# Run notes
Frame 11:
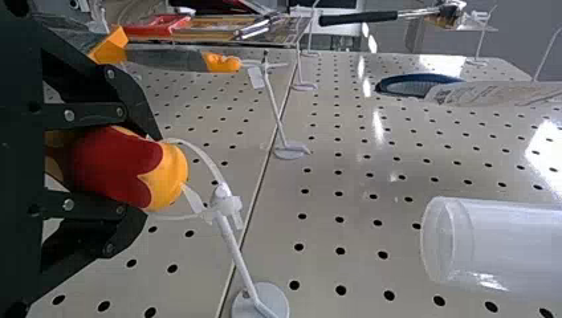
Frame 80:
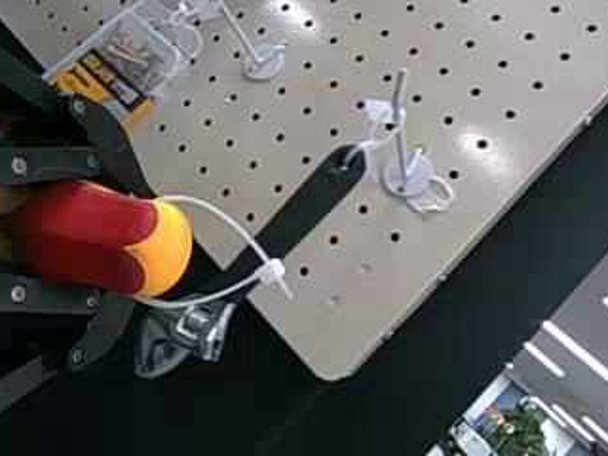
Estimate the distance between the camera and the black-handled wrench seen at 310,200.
19.8 centimetres
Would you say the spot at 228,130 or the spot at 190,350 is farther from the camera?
the spot at 228,130
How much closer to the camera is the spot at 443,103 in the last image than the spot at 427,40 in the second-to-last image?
135.7 centimetres
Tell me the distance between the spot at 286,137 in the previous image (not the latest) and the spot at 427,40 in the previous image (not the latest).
168.3 centimetres
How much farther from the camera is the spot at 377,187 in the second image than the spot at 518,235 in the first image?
19.3 centimetres
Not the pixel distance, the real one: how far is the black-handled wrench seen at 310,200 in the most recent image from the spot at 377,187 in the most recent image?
9.9 centimetres
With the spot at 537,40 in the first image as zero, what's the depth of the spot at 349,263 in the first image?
-121.5 centimetres
